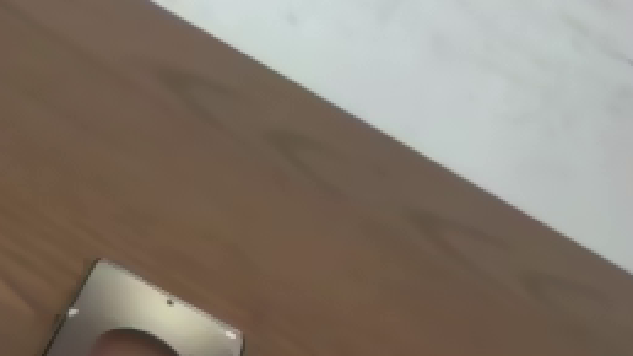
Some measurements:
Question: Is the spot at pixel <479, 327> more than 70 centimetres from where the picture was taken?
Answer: No

